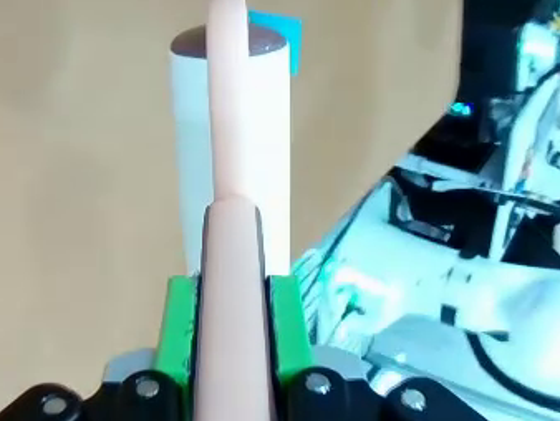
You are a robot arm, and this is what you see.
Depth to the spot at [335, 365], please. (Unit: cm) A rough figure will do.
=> About 11 cm.
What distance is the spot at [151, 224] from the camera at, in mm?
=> Close to 411 mm.
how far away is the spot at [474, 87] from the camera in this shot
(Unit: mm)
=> Depth: 1844 mm.
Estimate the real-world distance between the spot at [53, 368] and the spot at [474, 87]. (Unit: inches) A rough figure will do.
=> That's roughly 68 in.
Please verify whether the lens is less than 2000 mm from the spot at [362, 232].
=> yes
